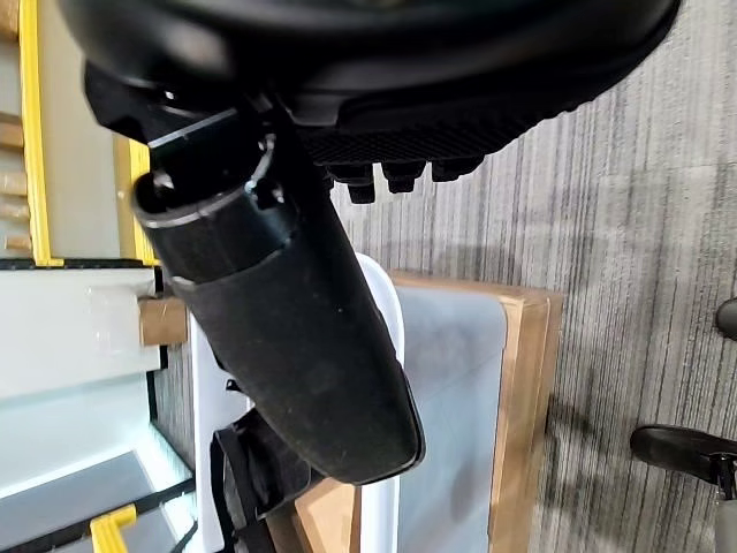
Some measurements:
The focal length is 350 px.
### What's the distance to the spot at pixel <380, 455> from the camera position? Round it.
approximately 8 centimeters

### Estimate how far from the lens the spot at pixel <713, 50> is. Round it.
approximately 48 centimeters

### is the spot at pixel <137, 93> nearer to camera compared to the spot at pixel <560, 229>
yep

### Find the distance between the spot at pixel <722, 103> and the camera. Round it.
approximately 48 centimeters

### Distance of the spot at pixel <722, 103> relative to the spot at pixel <562, 478>? Round it.
approximately 65 centimeters

### Say how far the spot at pixel <553, 533> is from the spot at pixel <713, 50>. Round it.
approximately 83 centimeters

### The spot at pixel <553, 533> is how far from the camera? Round it.
approximately 65 centimeters

### How long would a straight line from the spot at pixel <380, 455> to the spot at pixel <560, 229> be? Round it.
approximately 67 centimeters

